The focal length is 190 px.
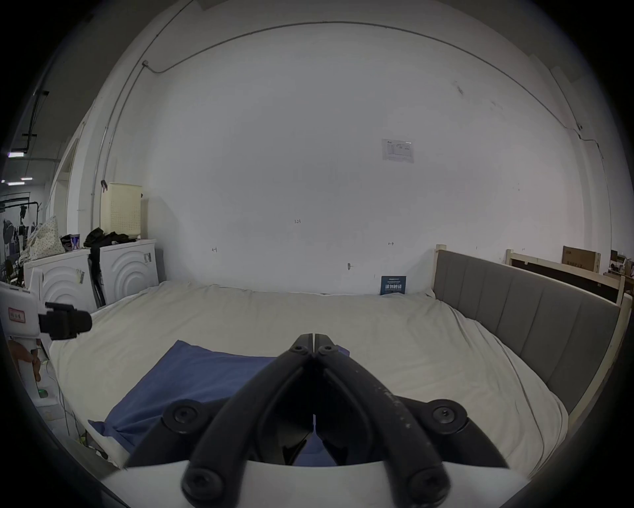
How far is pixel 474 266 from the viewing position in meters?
0.676

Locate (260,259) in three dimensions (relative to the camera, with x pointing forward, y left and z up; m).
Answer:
(1.244, 0.390, -0.031)

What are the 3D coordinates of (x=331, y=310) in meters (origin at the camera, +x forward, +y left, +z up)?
(0.919, -0.072, -0.282)

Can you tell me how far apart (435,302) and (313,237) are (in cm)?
84.6

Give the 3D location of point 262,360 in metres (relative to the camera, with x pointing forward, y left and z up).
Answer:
(0.512, 0.170, -0.331)

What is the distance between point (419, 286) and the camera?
3.870 feet

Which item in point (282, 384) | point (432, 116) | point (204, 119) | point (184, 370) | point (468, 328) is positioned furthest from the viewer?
point (204, 119)

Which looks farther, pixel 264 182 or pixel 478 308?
pixel 264 182

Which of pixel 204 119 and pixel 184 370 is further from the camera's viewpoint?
pixel 204 119

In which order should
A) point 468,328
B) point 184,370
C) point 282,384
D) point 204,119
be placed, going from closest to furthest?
1. point 282,384
2. point 184,370
3. point 468,328
4. point 204,119

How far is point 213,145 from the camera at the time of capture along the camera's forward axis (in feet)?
3.808

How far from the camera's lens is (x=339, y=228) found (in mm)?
1178

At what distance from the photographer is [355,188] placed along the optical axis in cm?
113.4

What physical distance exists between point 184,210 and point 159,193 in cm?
41.9

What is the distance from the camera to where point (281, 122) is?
1098mm

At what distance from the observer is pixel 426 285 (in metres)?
1.173

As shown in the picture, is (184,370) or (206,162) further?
(206,162)

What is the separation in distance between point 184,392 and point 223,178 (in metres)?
1.307

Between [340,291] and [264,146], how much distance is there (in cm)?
113.4

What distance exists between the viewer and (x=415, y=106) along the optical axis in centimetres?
99.3

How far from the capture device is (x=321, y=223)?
1.182 metres

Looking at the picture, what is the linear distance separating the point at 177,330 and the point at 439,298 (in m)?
1.364

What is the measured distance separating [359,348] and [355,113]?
1389 millimetres
